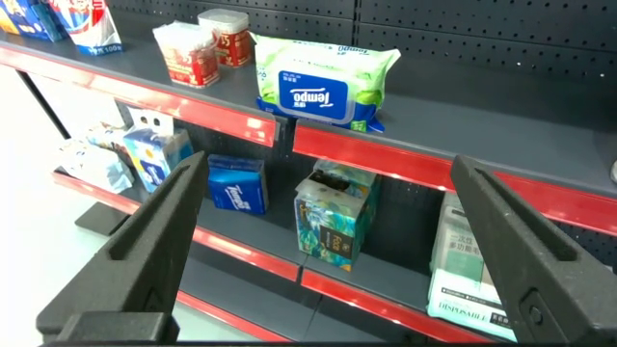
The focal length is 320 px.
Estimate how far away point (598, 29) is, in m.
0.479
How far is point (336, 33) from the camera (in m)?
0.632
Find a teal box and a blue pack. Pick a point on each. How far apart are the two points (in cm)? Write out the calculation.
Teal box: at (157, 150), depth ≈ 70.5 cm
Blue pack: at (236, 178), depth ≈ 72.3 cm
Gap across the image ≈ 18.3 cm
Depth gap = 72.3 - 70.5 = 1.8 cm
Distance = √(gap across the image² + depth gap²) = √(18.3² + 1.8²) = 18.4 cm
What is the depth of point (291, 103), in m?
0.428
